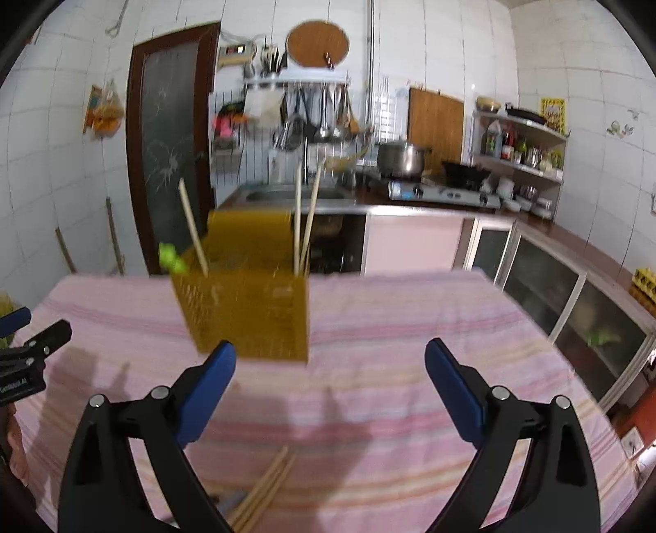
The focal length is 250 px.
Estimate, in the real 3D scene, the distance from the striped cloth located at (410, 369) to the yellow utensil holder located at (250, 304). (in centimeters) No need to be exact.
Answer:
Just about 20 centimeters.
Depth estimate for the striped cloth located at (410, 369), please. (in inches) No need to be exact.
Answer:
11 inches.
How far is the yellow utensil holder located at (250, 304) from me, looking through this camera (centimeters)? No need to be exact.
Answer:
It's roughly 25 centimeters from the lens.
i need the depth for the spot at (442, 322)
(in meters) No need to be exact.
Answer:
Its depth is about 0.36 meters.
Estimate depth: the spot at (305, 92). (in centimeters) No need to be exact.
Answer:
About 115 centimeters from the camera.
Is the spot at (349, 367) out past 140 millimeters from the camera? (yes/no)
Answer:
Yes
